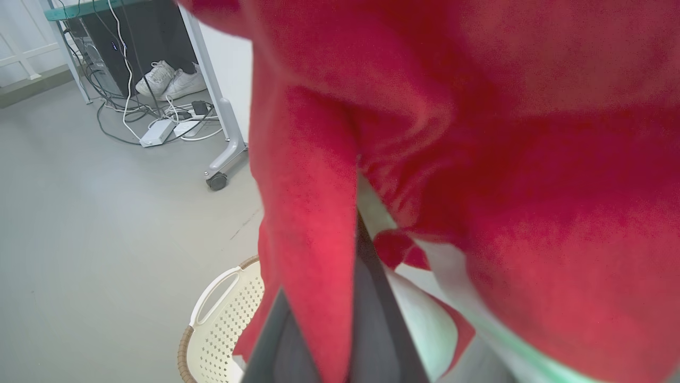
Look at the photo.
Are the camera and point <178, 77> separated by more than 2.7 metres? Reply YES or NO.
NO.
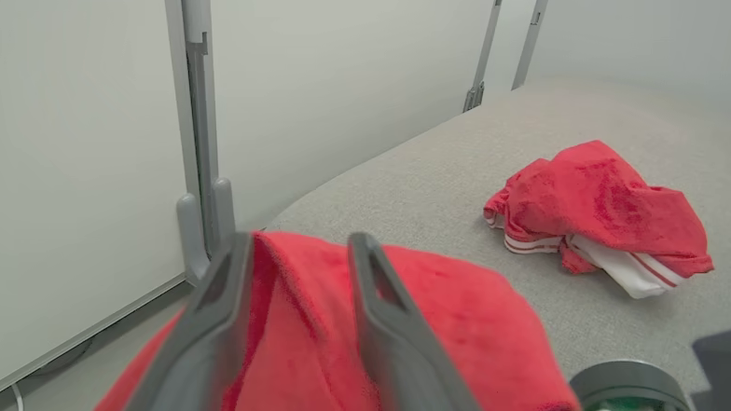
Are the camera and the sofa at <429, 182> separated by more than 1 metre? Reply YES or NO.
NO.
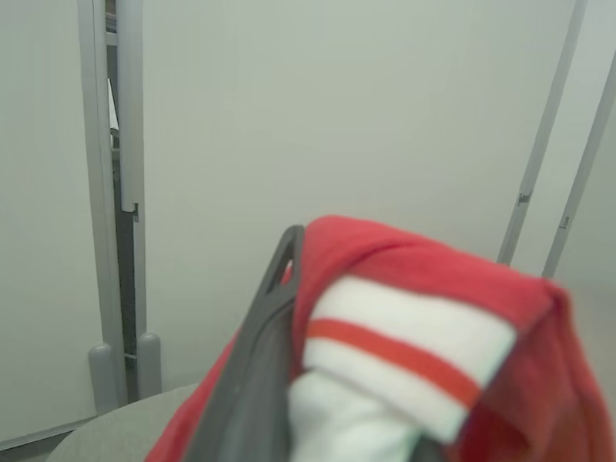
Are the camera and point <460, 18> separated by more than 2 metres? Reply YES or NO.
NO.
